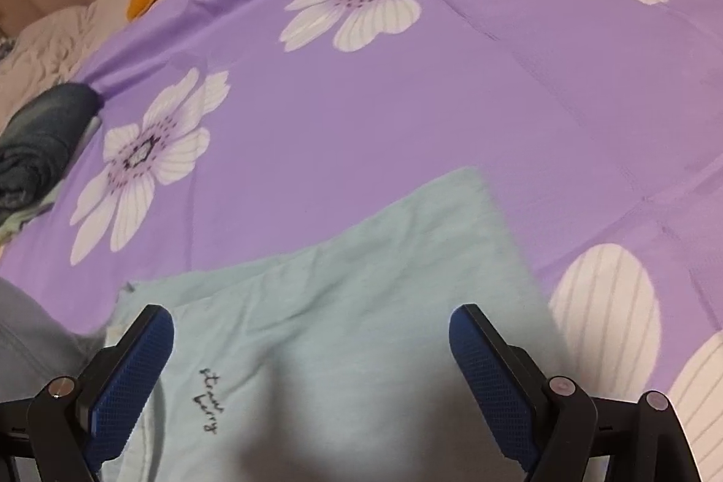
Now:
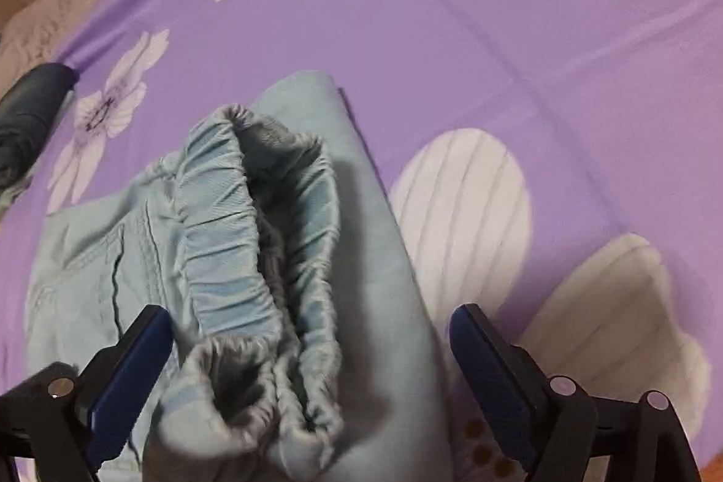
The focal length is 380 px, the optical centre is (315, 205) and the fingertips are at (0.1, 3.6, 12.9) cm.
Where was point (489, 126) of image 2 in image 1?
[625, 242]
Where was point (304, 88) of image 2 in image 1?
[473, 189]
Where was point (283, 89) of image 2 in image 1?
[453, 185]
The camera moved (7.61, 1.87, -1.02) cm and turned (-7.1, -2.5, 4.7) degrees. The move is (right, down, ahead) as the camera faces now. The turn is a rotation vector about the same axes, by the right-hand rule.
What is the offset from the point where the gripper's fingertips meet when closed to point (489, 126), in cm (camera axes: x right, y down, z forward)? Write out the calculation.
Match in image 1: (625, 242)
Lens distortion: too large to triangulate
Estimated depth ≈ 12.7 cm
Right of the camera ≈ 6.4 cm
Down from the camera ≈ -2.9 cm
Offset = (right, down, depth) − fingertips = (6.4, -2.9, 12.7) − (0.1, 3.6, 12.9) = (6.3, -6.5, -0.2) cm
Between the fingers? no
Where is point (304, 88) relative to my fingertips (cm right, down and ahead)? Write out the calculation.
Match in image 1: (473, 189)
Lens distortion: small
Corrected for the turn = (473, 189) rotated by (7.1, 2.5, -4.7) degrees = (492, 126)
Shift in x = 492 − 304 = 188 px
Pixels from centre = 492 − 315 = 177 px
Depth = (focal length × move right − pixels from centre × move ahead) / shift = (380 × 7.61 − 177 × (-1.02)) / 188 = (2891.8 − (-180.54)) / 188 = 3072.34 / 188 = 16.3 cm
Right of the camera ≈ -0.5 cm
Down from the camera ≈ -5.2 cm
Offset = (right, down, depth) − fingertips = (-0.5, -5.2, 16.3) − (0.1, 3.6, 12.9) = (-0.6, -8.8, 3.4) cm
Between the fingers? no
